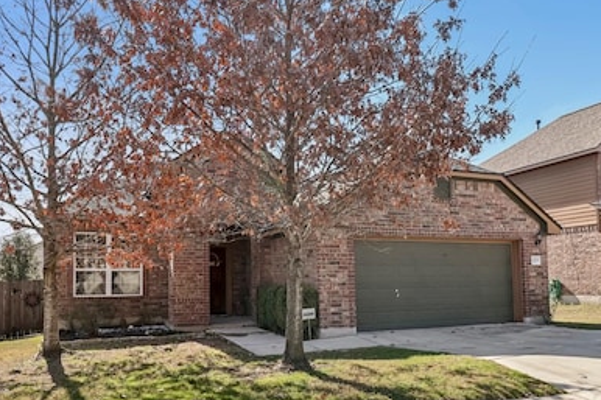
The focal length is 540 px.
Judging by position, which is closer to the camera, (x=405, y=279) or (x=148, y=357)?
(x=148, y=357)

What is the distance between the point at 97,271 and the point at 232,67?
967 centimetres

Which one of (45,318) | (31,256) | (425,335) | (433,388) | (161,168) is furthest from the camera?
(31,256)

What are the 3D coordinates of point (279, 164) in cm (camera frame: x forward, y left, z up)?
(791, 30, 51)

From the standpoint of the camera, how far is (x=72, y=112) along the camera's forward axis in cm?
916

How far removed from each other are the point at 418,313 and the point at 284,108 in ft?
25.9

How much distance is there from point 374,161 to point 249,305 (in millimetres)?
10126

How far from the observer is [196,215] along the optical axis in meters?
9.41

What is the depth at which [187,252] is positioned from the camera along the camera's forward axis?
567 inches

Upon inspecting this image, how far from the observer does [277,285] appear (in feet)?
43.2

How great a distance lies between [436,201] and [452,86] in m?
6.64

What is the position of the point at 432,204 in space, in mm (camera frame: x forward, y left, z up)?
(13457, -3286, -123)

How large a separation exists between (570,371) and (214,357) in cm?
585

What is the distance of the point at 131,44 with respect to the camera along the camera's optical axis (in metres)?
7.27

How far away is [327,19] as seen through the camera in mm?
7169

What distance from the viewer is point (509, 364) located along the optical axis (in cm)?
845

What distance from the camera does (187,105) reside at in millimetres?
7031

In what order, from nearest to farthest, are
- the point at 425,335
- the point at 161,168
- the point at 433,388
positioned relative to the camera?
the point at 433,388
the point at 161,168
the point at 425,335

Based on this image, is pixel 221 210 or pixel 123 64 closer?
pixel 123 64

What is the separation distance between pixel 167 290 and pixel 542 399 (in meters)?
11.1

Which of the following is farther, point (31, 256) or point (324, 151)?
point (31, 256)

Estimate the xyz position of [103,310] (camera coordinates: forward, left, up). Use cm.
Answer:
(1457, 527, -297)

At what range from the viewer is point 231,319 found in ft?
52.9
